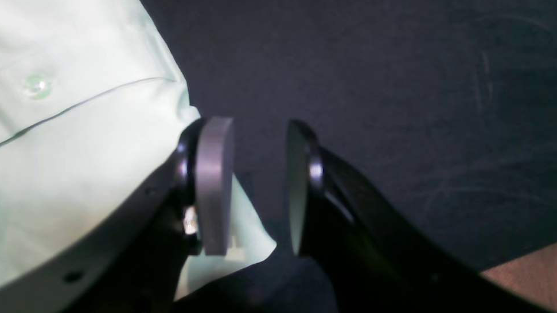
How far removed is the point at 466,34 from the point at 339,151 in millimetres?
109

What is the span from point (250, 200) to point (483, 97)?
0.164m

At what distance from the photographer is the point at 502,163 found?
0.217 meters

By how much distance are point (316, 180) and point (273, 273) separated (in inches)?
5.39

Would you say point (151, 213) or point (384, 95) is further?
point (384, 95)

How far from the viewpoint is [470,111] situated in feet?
0.697

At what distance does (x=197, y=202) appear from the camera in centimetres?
8.9

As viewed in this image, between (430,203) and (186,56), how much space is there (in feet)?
0.598

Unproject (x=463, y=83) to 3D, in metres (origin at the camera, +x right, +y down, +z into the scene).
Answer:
(0.118, -0.046, 0.211)

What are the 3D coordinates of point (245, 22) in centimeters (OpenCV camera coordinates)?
(-2.1, -8.2, 19.4)

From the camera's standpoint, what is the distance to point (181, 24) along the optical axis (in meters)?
0.189

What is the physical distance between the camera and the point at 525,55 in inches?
8.47

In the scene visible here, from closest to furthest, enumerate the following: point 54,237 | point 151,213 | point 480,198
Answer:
point 151,213 → point 54,237 → point 480,198

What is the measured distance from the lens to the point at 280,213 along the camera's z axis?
0.202m

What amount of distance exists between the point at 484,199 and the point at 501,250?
0.038 m

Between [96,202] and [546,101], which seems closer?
[96,202]

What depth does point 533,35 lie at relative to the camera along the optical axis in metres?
0.215

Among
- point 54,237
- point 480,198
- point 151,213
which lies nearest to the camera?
point 151,213

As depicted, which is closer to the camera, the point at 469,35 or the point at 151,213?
the point at 151,213

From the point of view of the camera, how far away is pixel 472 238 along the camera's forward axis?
21.8 cm

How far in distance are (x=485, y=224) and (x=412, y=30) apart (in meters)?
0.137

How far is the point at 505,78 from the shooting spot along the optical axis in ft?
0.703

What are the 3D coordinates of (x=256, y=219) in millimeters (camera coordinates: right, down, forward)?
(-14, 40, 196)
